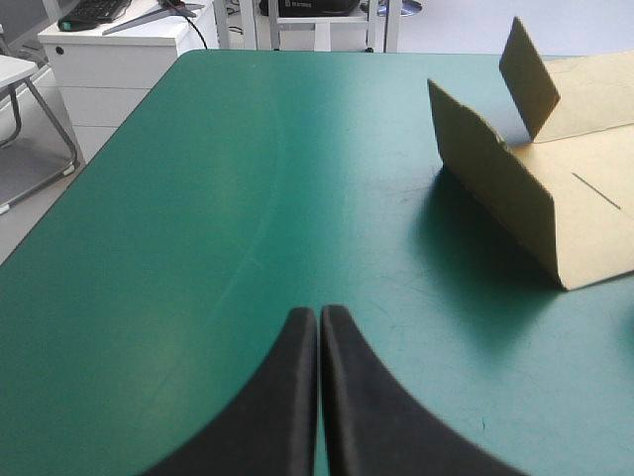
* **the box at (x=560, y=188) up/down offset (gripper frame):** 7cm down.
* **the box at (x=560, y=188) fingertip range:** 41cm.
